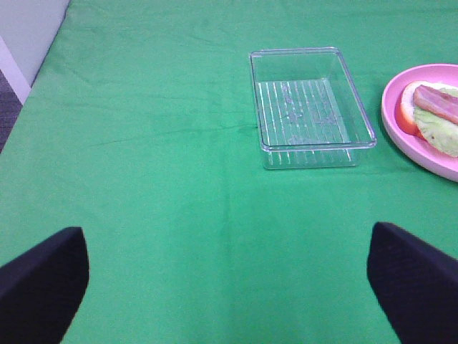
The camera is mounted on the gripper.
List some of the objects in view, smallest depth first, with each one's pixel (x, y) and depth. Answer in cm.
1. pink plate: [418, 150], 43.1 cm
2. green lettuce leaf: [442, 134], 44.3 cm
3. bacon strip: [444, 105], 46.6 cm
4. bread slice: [404, 118], 47.2 cm

